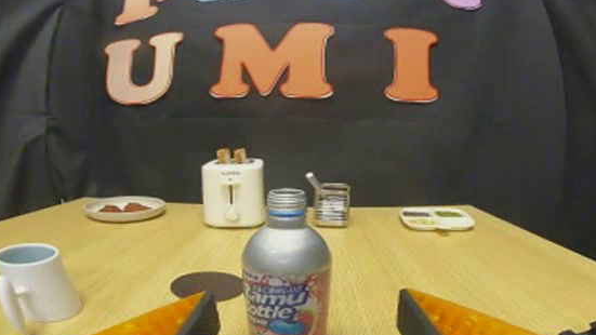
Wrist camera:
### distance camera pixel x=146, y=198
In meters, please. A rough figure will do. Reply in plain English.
From the viewpoint of this photo, pixel x=146, y=198 is 0.91 m away.

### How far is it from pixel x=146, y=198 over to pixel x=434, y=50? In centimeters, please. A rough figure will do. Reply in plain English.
The segment joining pixel x=146, y=198 and pixel x=434, y=50 has a length of 94 cm.

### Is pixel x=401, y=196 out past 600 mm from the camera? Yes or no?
yes

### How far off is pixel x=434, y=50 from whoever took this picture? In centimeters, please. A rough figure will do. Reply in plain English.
Relative to the camera, pixel x=434, y=50 sits at a depth of 92 cm.

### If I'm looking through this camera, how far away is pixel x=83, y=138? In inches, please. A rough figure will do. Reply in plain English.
In camera coordinates, pixel x=83, y=138 has a depth of 38 in.

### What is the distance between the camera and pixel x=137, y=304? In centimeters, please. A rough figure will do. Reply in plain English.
The camera is separated from pixel x=137, y=304 by 36 cm.

